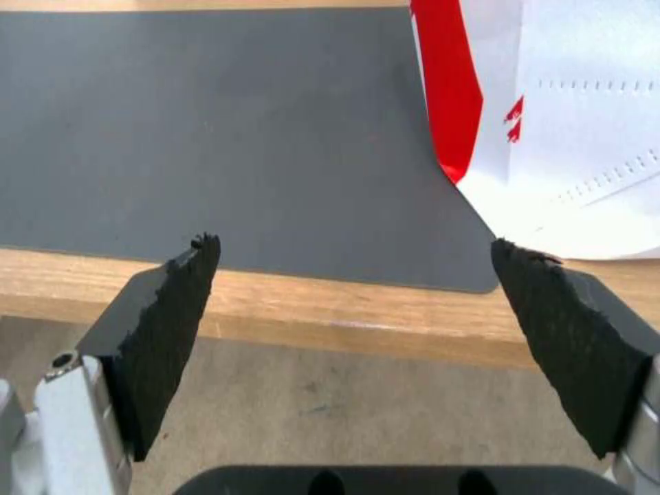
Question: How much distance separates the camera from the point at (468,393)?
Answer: ~82.7 cm.

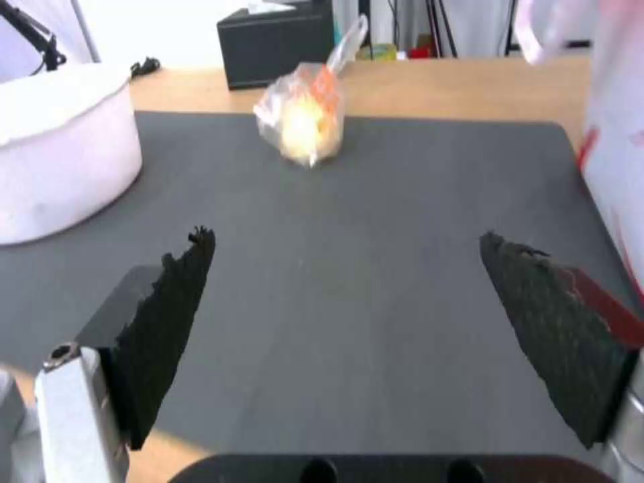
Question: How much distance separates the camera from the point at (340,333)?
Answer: ~22.0 cm.

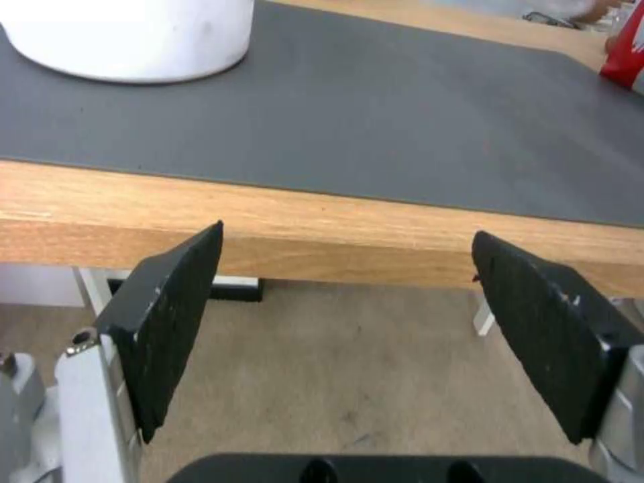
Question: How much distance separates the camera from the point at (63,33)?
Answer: ~21.3 cm.

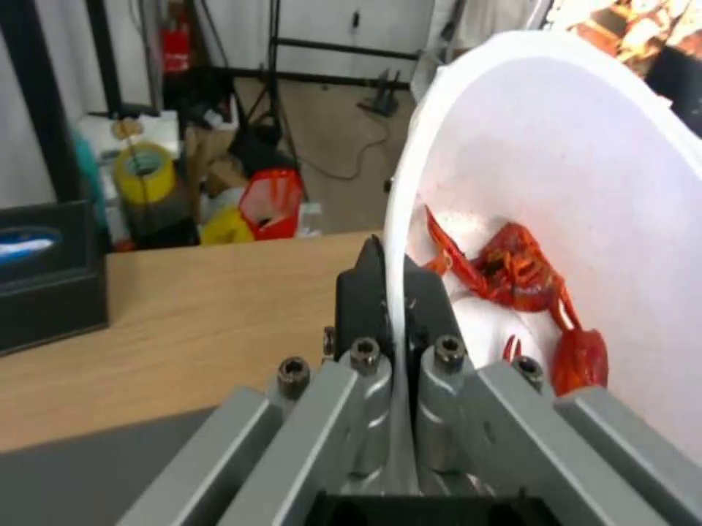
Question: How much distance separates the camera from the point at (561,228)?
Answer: ~21.7 cm.

